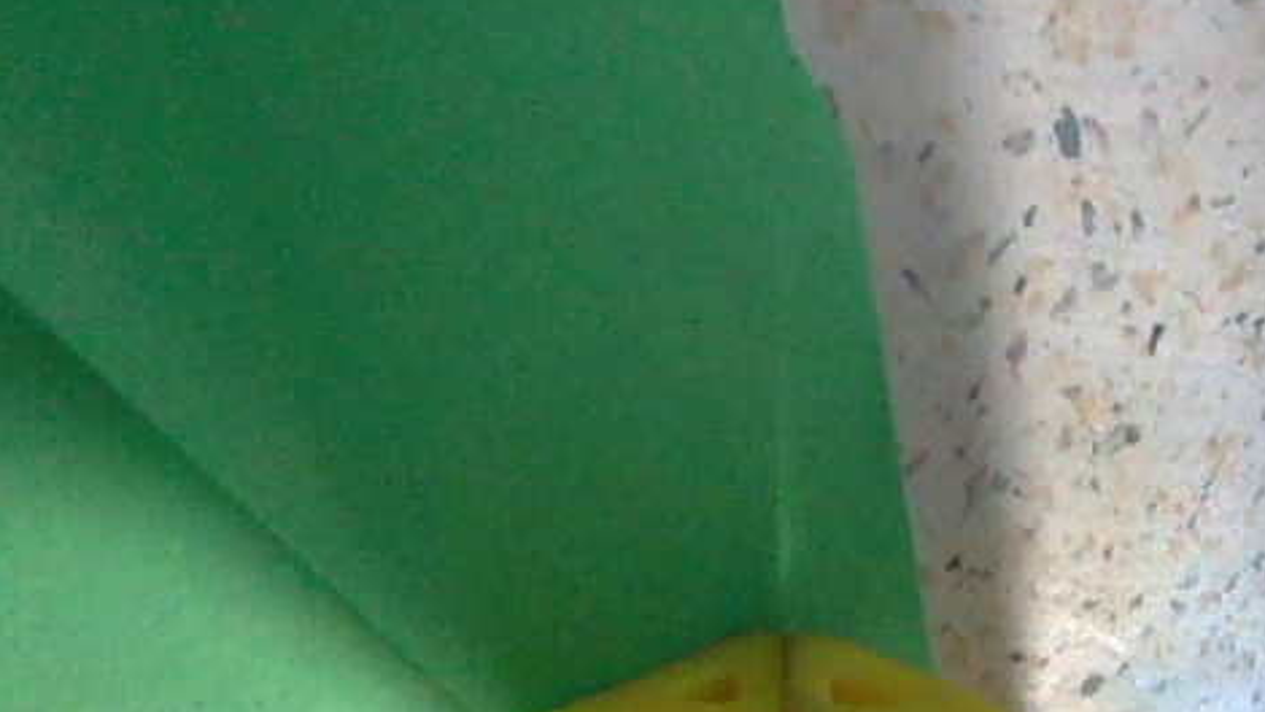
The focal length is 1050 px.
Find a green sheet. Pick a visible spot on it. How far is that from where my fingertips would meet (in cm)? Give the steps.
Where the fingertips would meet: pixel (782, 697), depth ~ 9.3 cm
Green sheet: pixel (365, 98), depth ~ 6.2 cm
Forward = object depth - fingertip depth = 6.2 - 9.3 = -3.1 cm
Right of the fingertips ~ -2.5 cm
Down from the fingertips ~ -4.7 cm
Straight-line distance = sqrt(forward**2 + right**2 + down**2) = sqrt((-3.1)**2 + (-2.5)**2 + (-4.7)**2) = 6.2 cm
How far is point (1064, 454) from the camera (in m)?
0.113
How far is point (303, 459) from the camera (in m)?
0.067
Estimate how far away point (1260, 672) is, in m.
0.155
